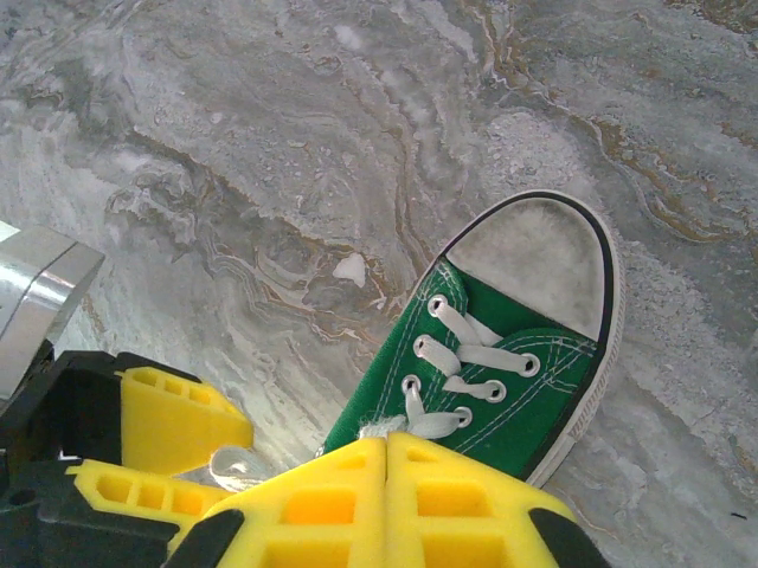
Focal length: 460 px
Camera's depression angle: 62°
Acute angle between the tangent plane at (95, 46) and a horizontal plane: 0°
